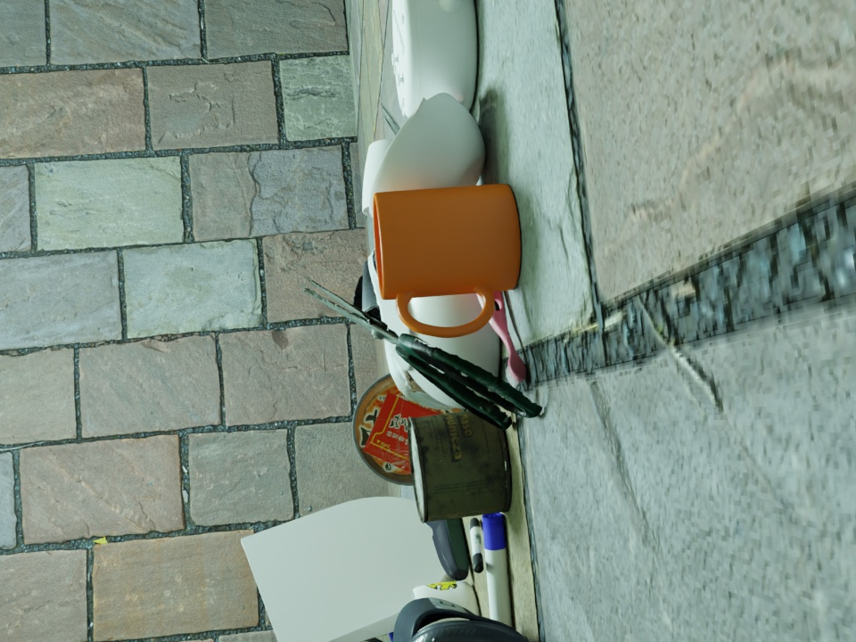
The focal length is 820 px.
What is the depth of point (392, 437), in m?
0.874
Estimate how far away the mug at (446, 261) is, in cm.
58.5
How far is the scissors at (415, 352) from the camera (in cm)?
61.3
